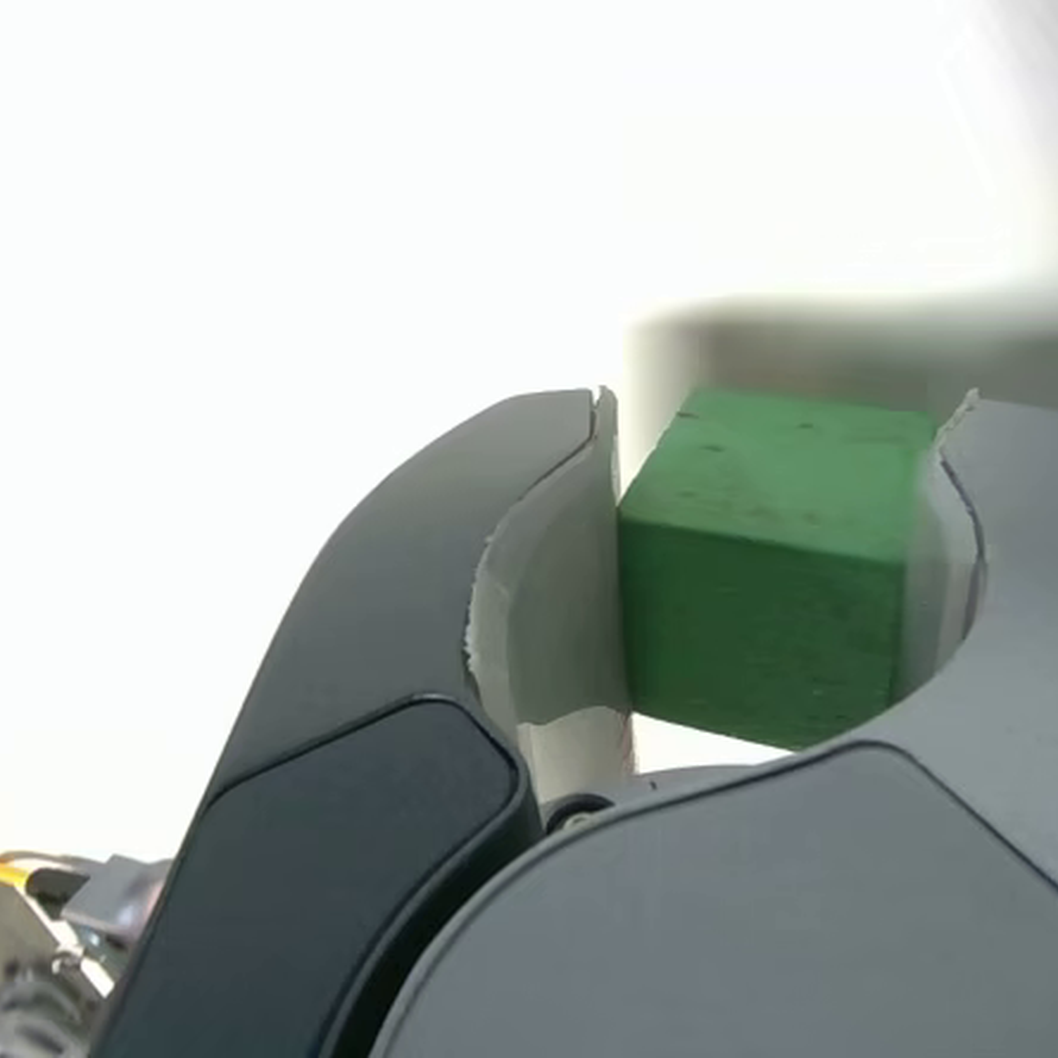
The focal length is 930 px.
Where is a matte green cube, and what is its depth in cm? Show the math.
Pixel: (761, 624)
Opposite edges: (620, 545), (902, 587)
Size in the image = √((902 − 620)² + (587 − 545)²) = 285 px
Physical size ≈ 3.4 cm
Depth = focal length × physical size / size in the image = 930 × 3.4 / 285 = 11.1 cm
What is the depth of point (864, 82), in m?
0.128
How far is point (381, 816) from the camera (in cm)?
6.7
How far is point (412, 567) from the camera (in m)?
0.088
